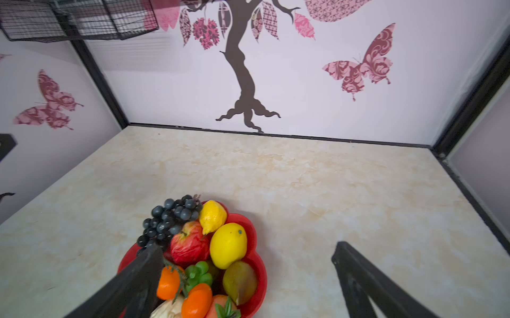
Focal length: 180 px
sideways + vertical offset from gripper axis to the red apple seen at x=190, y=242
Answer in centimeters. Left: 10.6 centimetres, then down: 18.8 centimetres.
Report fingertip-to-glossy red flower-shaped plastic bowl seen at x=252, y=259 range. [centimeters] 24.4 centimetres.
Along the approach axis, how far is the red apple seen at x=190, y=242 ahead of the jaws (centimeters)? 15.6 centimetres.
